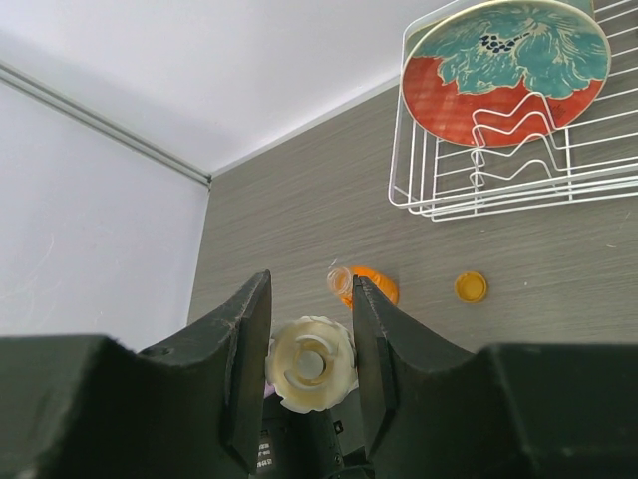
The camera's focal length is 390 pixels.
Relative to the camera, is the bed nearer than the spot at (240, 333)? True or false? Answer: I can't see the bed here.
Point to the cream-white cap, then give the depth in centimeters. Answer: (311, 364), 12.6 cm
